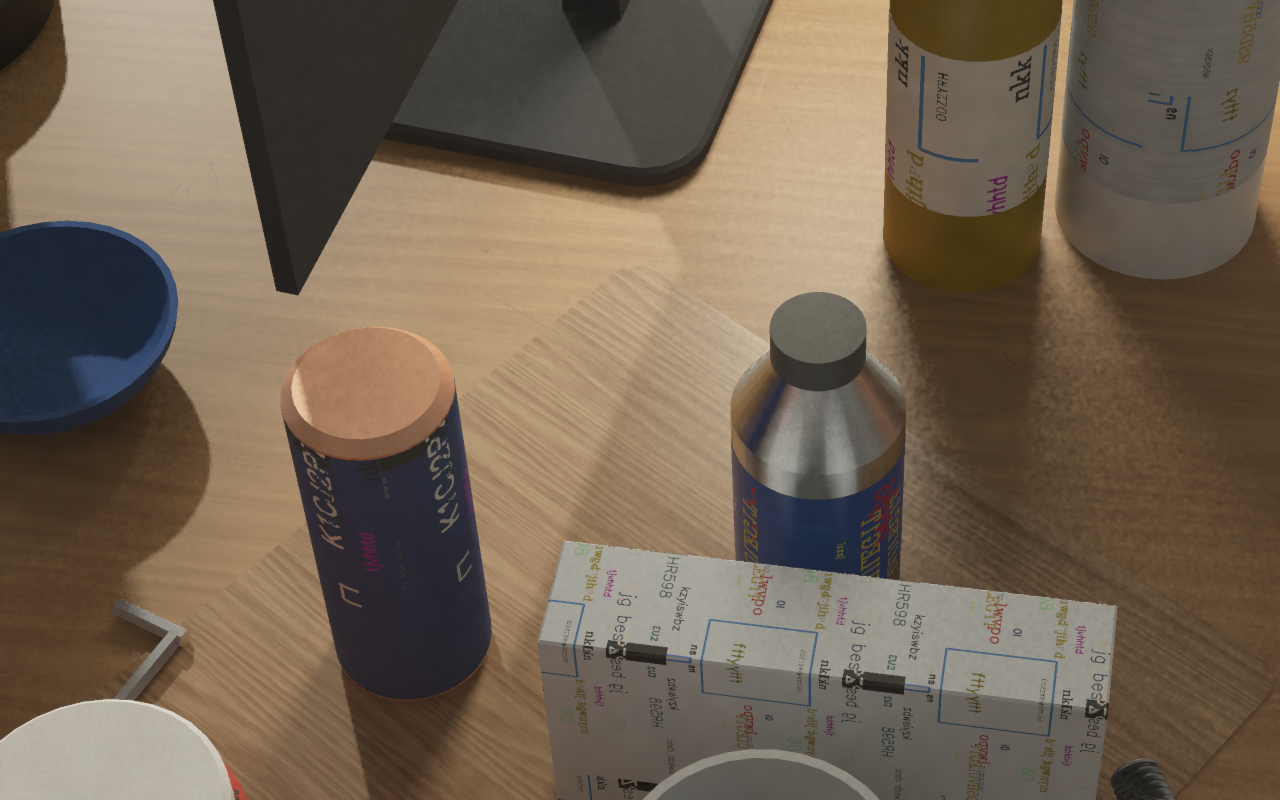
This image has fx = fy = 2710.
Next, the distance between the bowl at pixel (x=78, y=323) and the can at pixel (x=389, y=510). 0.247 meters
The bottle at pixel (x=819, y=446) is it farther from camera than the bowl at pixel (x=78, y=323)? Nope
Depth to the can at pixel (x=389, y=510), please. 0.824 meters
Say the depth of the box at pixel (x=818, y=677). 0.794 meters
